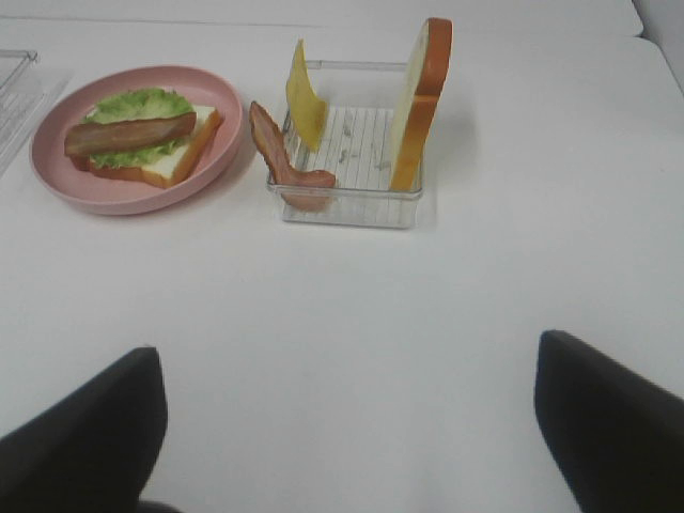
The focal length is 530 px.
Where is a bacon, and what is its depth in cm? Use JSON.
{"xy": [87, 139], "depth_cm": 52.0}
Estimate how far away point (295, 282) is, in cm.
44.1
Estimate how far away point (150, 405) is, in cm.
11.1
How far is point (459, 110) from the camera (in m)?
0.576
